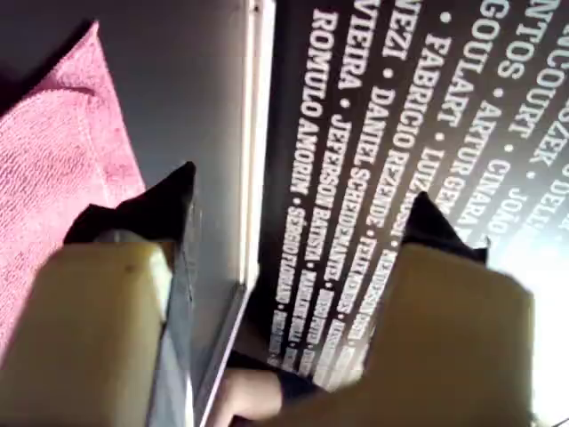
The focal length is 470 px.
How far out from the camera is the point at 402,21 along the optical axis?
1.739 ft

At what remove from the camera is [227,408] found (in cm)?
93.8

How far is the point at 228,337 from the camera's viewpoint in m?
0.774

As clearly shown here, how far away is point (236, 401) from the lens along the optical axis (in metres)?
0.952
